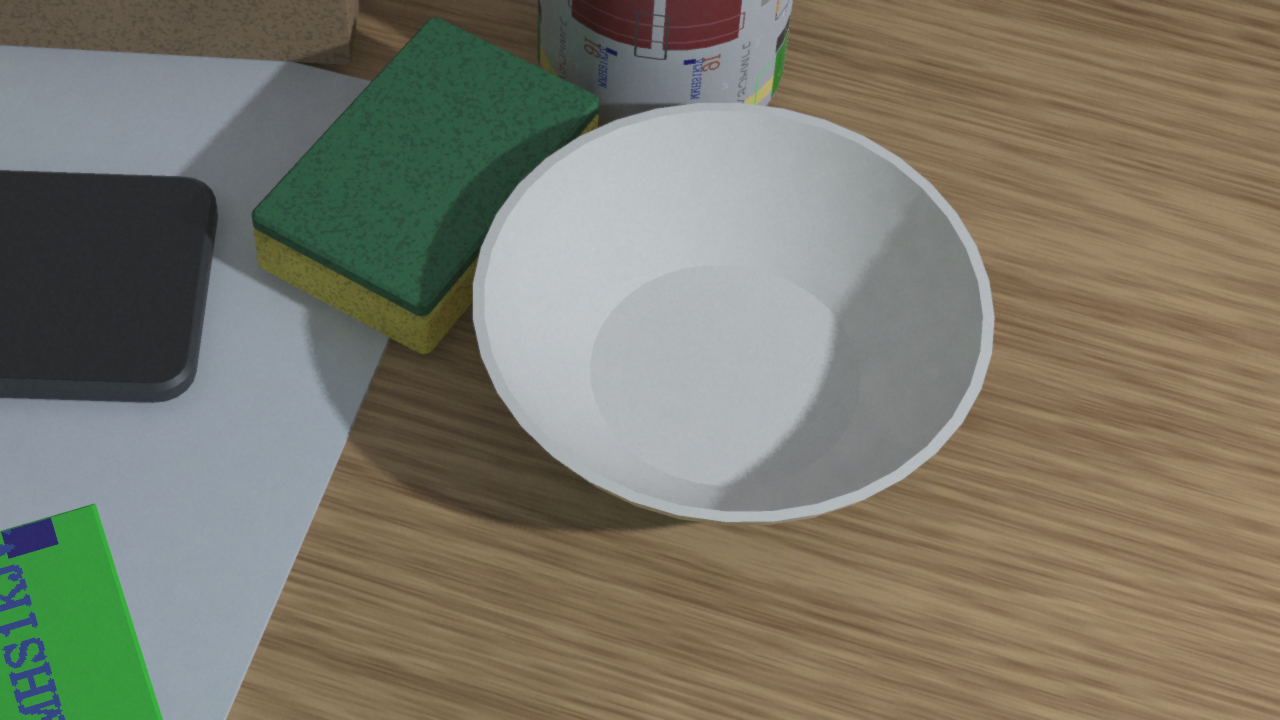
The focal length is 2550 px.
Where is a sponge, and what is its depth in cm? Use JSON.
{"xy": [416, 182], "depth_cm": 70.1}
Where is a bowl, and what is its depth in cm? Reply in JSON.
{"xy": [733, 313], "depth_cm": 70.7}
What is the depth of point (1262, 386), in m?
0.70
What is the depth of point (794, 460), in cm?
67.9
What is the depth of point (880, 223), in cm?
70.3
